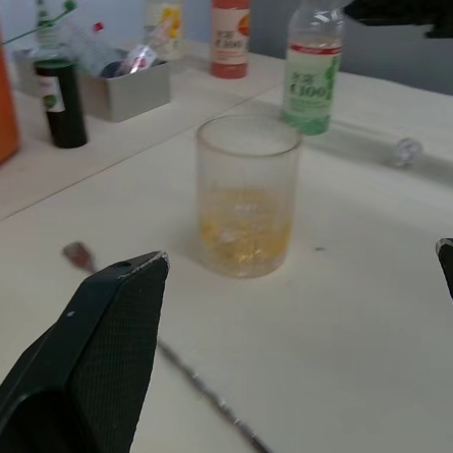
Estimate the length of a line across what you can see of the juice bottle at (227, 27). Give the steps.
Physical span ≈ 5.6 cm
Endpoints: (213, 27), (249, 28)
Apparent span = √((249 - 213)² + (28 - 27)²) = 36 px
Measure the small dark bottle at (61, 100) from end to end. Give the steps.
Physical span ≈ 8.6 cm
Endpoints: (53, 59), (71, 148)
Apparent span = √((71 - 53)² + (148 - 59)²) = 91 px
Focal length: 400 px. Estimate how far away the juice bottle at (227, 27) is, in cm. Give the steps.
Depth = focal length × physical span / apparent span = 400 × 5.6 / 36 = 62.2 cm
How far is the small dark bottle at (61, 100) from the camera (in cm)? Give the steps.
Depth = focal length × physical span / apparent span = 400 × 8.6 / 91 = 37.8 cm
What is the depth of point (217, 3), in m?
0.599
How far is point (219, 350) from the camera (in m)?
0.223
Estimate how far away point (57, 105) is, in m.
0.382
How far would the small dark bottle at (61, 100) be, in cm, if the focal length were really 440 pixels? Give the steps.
Depth = focal length × physical span / apparent span = 440 × 8.6 / 91 = 41.6 cm
